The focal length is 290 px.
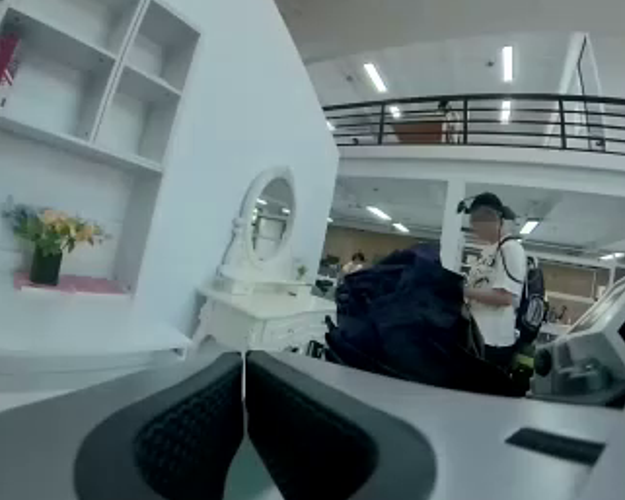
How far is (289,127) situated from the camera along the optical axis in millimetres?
2023

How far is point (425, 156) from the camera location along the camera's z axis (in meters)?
4.138

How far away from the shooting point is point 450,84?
177.78 inches

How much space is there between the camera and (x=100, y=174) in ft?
3.071

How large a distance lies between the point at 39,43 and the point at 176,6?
733mm

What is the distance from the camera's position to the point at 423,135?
14.500ft

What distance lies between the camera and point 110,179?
38.51 inches

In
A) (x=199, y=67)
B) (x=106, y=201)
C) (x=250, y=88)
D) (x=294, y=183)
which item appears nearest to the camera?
(x=106, y=201)

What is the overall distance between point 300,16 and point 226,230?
15.964 ft

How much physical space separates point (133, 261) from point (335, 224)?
4.852 metres

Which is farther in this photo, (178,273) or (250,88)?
(250,88)

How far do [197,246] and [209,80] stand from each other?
0.899 m

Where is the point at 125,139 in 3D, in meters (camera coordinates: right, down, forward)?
(-0.762, -0.460, 0.995)

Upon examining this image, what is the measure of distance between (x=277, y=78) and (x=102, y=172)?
4.505 ft

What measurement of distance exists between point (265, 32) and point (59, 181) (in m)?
1.590

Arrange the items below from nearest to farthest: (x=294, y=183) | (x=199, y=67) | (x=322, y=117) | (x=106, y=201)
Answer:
(x=106, y=201), (x=199, y=67), (x=294, y=183), (x=322, y=117)

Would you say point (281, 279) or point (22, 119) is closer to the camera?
point (22, 119)

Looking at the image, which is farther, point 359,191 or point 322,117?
point 359,191

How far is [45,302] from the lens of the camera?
24.93 inches

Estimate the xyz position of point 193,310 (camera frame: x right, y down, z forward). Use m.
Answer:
(-0.653, 0.356, 1.557)

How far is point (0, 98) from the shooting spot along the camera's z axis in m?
0.468

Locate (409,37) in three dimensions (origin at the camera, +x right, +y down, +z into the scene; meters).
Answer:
(1.787, -3.400, 4.213)

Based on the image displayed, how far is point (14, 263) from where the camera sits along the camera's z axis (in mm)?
708
